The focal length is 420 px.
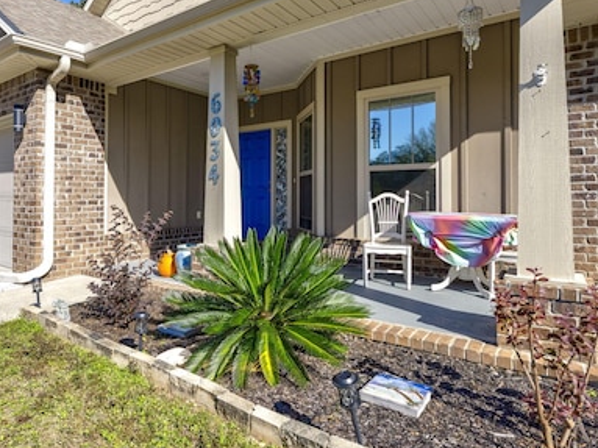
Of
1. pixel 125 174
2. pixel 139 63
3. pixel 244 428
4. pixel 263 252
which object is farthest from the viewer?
pixel 125 174

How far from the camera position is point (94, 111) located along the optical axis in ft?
18.3

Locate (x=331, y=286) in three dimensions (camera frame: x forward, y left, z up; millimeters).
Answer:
(3248, -211, -446)

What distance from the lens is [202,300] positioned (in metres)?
3.22

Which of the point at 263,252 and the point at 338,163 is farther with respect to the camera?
the point at 338,163

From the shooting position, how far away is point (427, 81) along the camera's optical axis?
17.0 feet

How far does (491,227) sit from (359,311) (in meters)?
1.58

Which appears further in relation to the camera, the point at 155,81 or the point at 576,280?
the point at 155,81

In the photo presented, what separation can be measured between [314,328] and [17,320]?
2927 millimetres

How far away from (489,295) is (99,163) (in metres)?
5.02

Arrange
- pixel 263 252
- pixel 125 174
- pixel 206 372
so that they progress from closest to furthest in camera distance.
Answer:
pixel 206 372
pixel 263 252
pixel 125 174

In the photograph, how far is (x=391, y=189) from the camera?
218 inches

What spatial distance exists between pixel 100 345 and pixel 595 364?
125 inches

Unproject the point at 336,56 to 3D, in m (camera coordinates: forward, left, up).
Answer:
(5.70, -0.47, 2.27)

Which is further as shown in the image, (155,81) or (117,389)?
(155,81)

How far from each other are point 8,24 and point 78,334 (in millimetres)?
4101

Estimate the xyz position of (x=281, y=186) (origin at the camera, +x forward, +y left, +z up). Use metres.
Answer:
(7.40, 0.35, 0.67)

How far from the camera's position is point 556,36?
290cm

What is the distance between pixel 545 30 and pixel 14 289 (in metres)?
5.77

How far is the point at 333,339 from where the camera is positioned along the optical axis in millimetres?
3083

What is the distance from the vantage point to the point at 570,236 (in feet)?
9.80

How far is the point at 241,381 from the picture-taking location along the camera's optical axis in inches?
99.6

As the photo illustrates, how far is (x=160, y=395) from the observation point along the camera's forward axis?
8.45ft
